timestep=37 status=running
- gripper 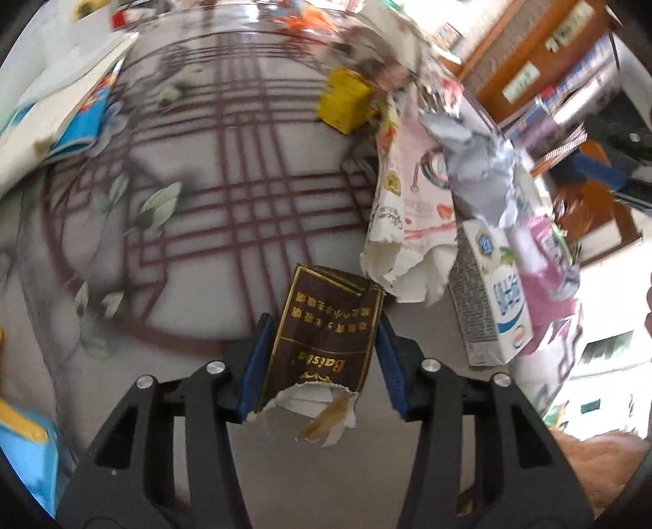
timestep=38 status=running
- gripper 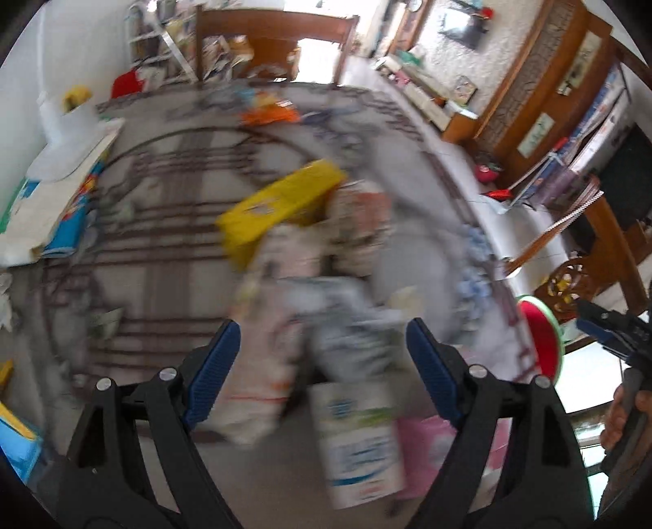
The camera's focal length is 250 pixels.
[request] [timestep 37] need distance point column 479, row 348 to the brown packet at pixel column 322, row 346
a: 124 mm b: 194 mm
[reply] a: 124 mm
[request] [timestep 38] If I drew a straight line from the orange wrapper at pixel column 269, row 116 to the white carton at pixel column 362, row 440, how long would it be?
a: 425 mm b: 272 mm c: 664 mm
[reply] a: 425 mm
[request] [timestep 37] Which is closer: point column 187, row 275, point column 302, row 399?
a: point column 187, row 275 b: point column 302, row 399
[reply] b: point column 302, row 399
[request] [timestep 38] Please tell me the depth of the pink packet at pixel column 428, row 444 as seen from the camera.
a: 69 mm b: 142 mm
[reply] b: 142 mm
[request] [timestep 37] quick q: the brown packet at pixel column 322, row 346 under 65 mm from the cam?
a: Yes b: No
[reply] b: No
